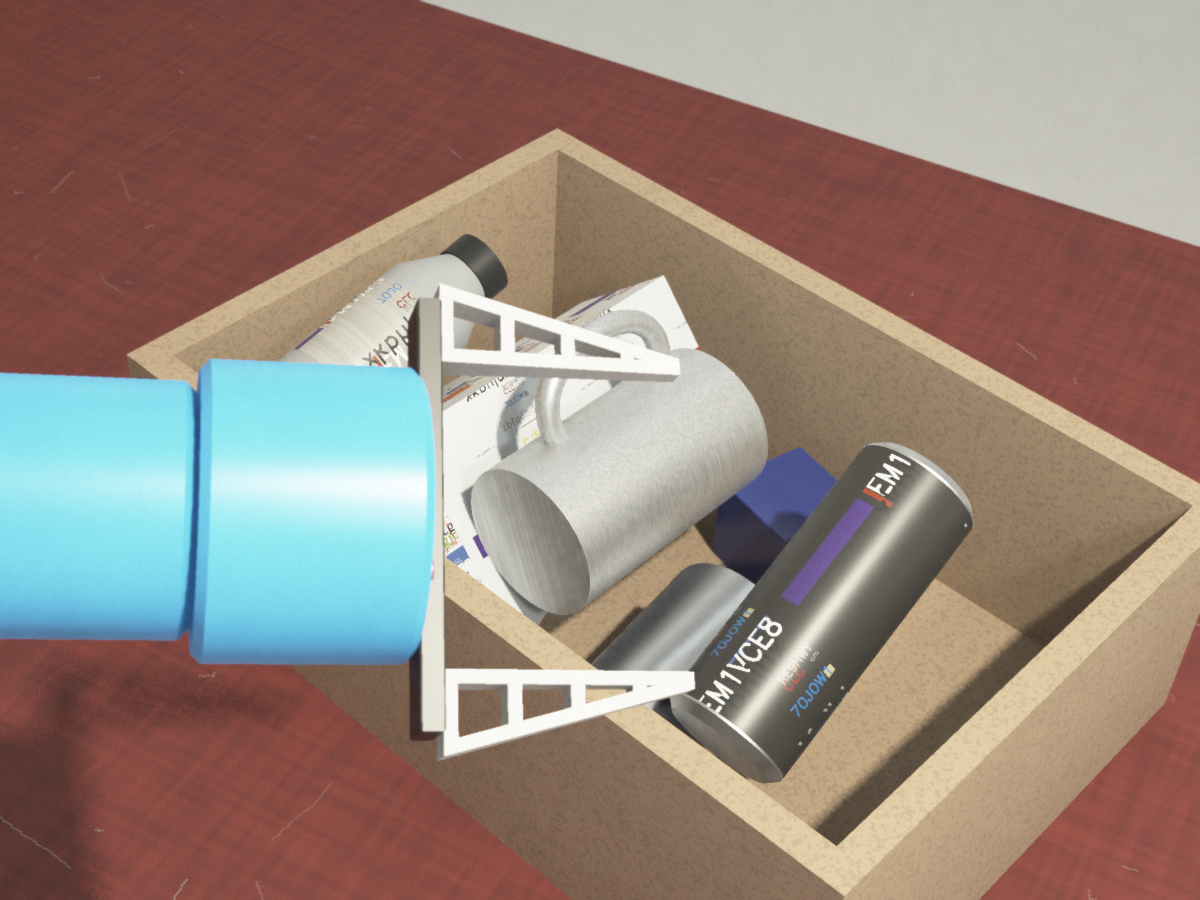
Is the can at column 823, row 610 more distant from the camera than 0.29m?
[a] Yes
[b] No
=> a
Checking: how far is point column 242, row 594 from my camera right now?
[a] 0.402m
[b] 0.753m
=> a
What depth does the camera see the mug at column 617, row 473 at?
[a] 1.031m
[b] 0.732m
[c] 0.519m
=> b
Guess how far point column 971, row 597 is from the lens.
[a] 0.857m
[b] 0.524m
[c] 0.320m
=> a
From the camera, how far is point column 803, row 712?
[a] 0.686m
[b] 0.225m
[c] 0.393m
=> a
Is it point column 533, row 597 or point column 351, row 58 that's farther from the camera?
[a] point column 533, row 597
[b] point column 351, row 58
=> b
Please report the distance between the lens and point column 361, row 164.
[a] 2.244m
[b] 0.271m
[c] 1.109m
[d] 0.548m
=> c
